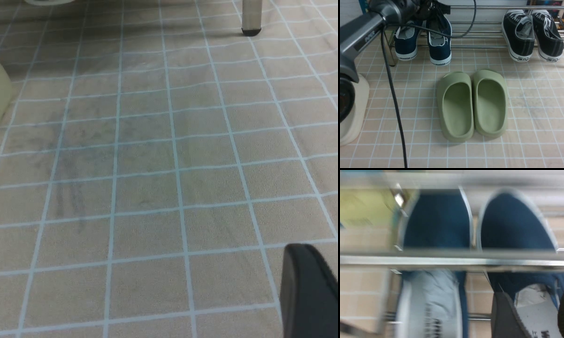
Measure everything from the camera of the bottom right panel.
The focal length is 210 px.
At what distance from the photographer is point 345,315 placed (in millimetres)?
340

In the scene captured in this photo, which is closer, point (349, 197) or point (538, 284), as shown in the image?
point (538, 284)

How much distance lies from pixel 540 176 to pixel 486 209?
9.7 cm

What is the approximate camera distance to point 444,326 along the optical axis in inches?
8.36

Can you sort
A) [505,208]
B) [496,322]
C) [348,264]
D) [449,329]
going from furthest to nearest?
[505,208] → [449,329] → [348,264] → [496,322]

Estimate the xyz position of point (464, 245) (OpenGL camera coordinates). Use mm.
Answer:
(13, 9, -231)

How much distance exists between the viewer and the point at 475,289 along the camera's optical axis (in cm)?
34.9

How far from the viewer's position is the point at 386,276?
0.904 feet

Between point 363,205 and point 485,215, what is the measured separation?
0.225 m

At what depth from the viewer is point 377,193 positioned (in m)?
0.342

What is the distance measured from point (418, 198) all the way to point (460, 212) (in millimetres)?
63

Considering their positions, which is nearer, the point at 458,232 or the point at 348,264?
the point at 348,264

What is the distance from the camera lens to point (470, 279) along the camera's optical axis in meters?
0.358

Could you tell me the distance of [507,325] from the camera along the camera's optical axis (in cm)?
8.5

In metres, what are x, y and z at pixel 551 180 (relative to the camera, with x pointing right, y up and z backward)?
(0.076, 0.056, -0.162)

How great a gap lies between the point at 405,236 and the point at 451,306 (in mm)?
102

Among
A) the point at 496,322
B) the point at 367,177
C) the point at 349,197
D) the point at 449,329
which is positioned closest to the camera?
the point at 496,322

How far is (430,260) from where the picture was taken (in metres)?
0.133

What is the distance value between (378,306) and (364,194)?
0.184 meters

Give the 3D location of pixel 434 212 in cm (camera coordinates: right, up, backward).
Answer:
(-2.1, 4.9, -25.3)

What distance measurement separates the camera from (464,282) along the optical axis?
22.0 centimetres

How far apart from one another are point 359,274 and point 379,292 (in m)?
0.054

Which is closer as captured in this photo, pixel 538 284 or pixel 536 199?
pixel 538 284
